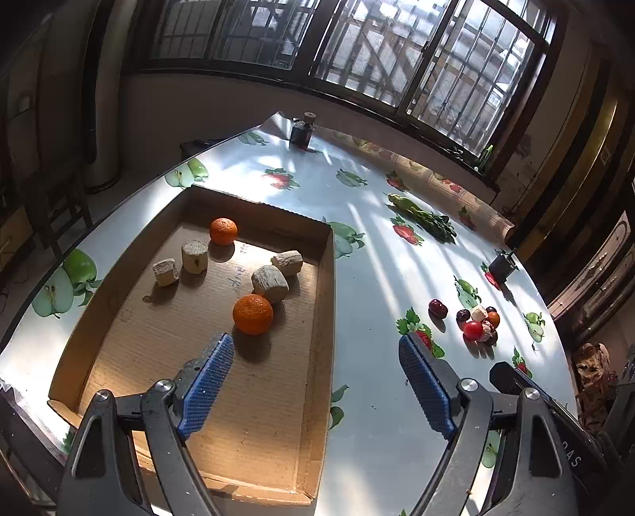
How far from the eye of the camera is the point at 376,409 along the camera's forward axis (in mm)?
201

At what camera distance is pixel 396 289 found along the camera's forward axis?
329 millimetres

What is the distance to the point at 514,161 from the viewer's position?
1.036 meters

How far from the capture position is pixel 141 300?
0.192 m

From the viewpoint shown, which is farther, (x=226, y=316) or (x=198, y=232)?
(x=198, y=232)

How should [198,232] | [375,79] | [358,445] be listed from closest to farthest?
[358,445] < [198,232] < [375,79]

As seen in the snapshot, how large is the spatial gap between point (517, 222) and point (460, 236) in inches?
46.31

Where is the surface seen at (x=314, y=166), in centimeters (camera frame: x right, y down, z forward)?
(-0.6, -23.8, 53.8)

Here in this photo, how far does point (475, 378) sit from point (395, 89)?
145.2 cm

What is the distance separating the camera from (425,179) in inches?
26.01

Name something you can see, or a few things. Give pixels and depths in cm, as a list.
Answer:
- table (373,254): 36.6 cm
- cardboard tray (326,302): 24.2 cm

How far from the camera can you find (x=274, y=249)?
0.302 metres

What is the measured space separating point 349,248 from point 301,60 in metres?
1.351

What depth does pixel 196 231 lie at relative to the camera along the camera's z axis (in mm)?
279

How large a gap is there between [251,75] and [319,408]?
1.548 m

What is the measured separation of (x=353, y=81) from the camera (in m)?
1.097

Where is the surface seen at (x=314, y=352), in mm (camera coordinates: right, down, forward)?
(-2, 79, 218)

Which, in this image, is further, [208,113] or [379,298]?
[208,113]
